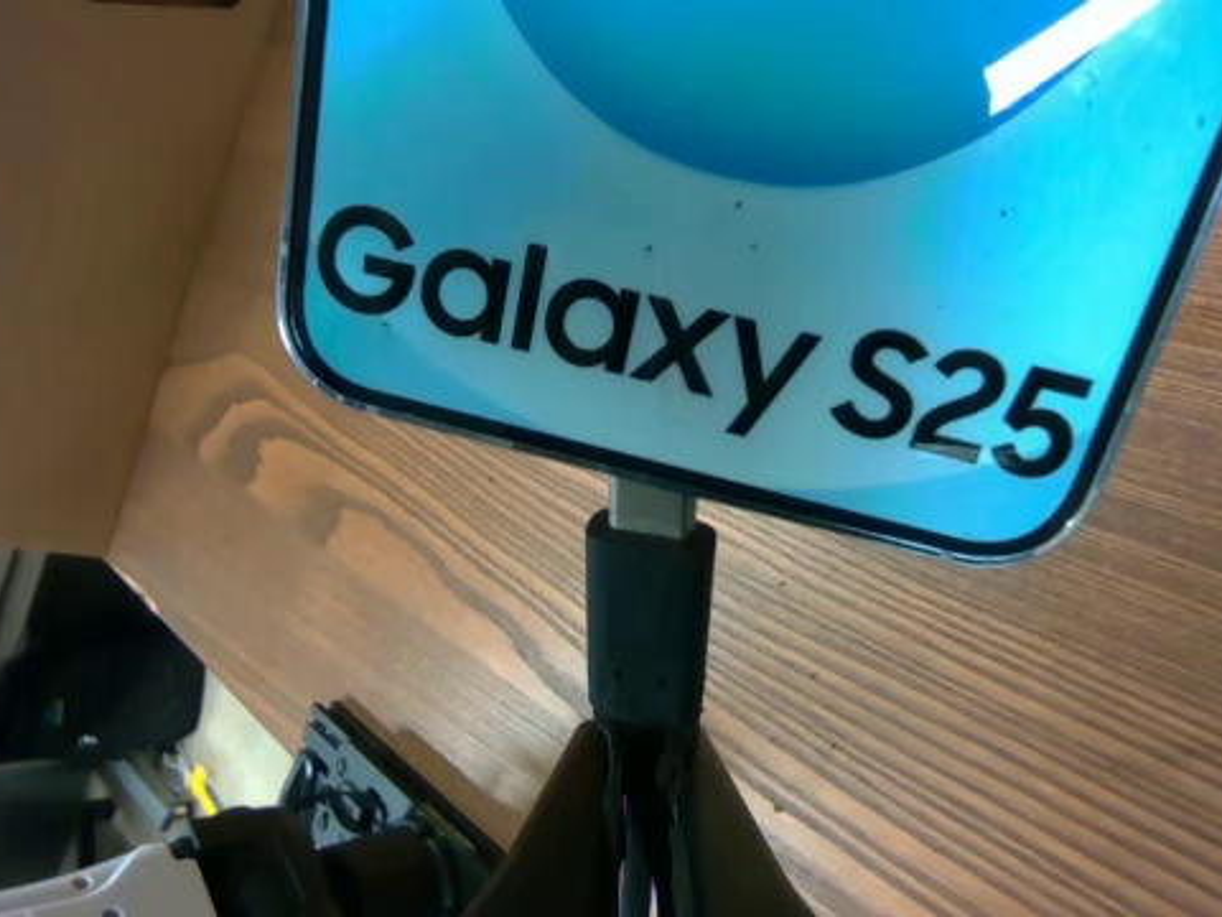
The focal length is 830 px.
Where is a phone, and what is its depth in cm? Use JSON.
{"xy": [744, 250], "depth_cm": 6.1}
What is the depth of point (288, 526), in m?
0.618
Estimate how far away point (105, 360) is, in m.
0.749
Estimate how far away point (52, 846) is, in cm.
220.8
